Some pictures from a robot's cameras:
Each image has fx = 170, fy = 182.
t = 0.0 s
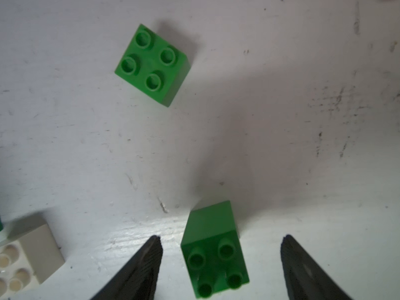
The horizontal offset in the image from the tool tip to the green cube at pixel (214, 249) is 4 mm to the left.
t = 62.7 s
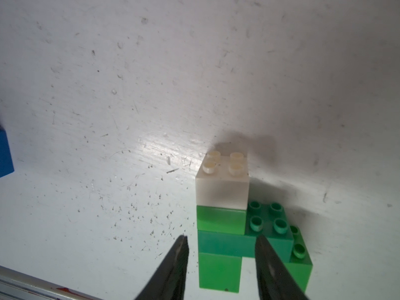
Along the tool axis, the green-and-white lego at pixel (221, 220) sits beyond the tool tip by 15 mm.
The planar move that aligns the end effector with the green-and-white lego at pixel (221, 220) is 1 mm to the left and 1 mm up.
